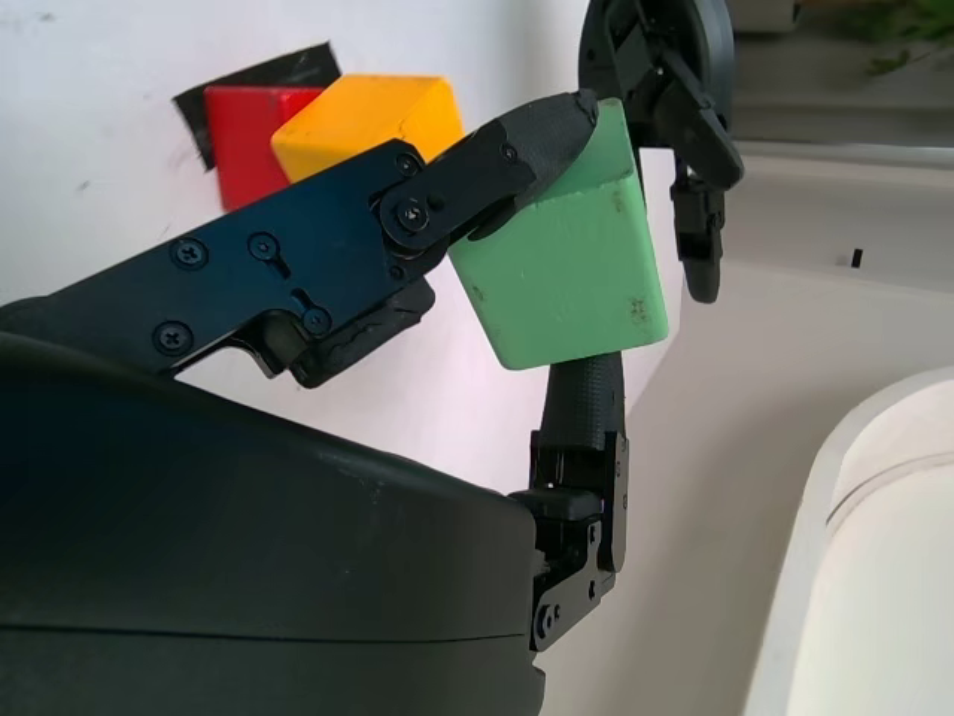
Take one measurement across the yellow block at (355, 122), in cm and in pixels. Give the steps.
Real span ≈ 6.4 cm
Edge pixels: (273, 135), (456, 107)
Span in pixels = √((456 − 273)² + (135 − 107)²) = 185 px
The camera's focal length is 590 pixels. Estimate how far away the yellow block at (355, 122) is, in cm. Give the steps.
Depth = focal length × real span ÷ span in pixels = 590 × 6.4 ÷ 185 = 20.4 cm
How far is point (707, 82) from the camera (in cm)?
29.9
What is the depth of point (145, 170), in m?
0.217
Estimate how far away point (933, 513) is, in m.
0.806
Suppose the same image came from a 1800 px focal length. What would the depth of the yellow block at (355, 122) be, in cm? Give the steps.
Depth = focal length × real span ÷ span in pixels = 1800 × 6.4 ÷ 185 = 62.3 cm
